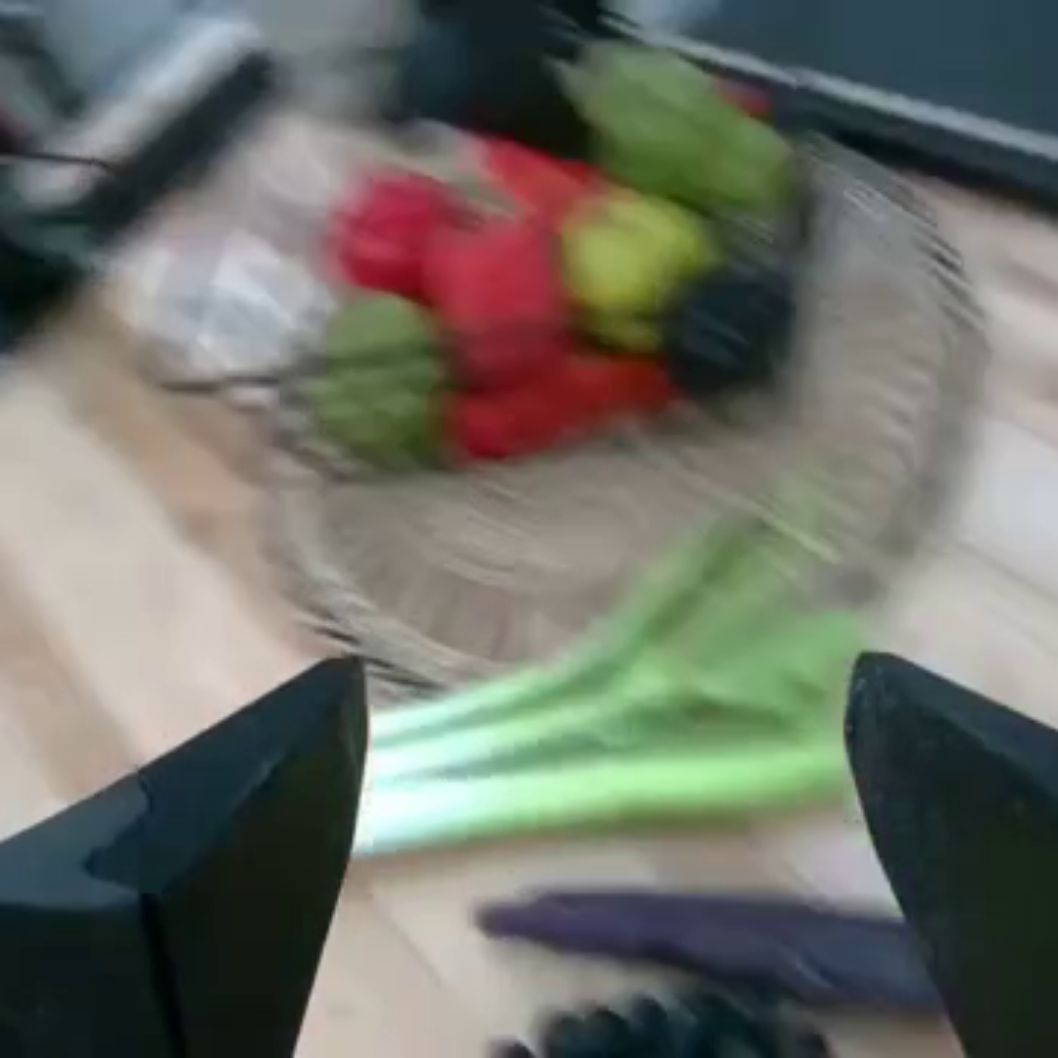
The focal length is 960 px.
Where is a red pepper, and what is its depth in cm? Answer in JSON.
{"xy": [401, 207], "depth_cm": 50.5}
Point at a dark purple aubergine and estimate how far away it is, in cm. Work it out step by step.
Location: (830, 956)
Edges: (705, 977), (722, 893)
Size in pixels = √((722 - 705)² + (977 - 893)²) = 86 px
Physical size ≈ 2.8 cm
Depth = focal length × physical size / size in pixels = 960 × 2.8 / 86 = 31.3 cm
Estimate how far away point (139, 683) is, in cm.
51.7
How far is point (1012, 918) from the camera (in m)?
0.076
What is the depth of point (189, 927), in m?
0.064
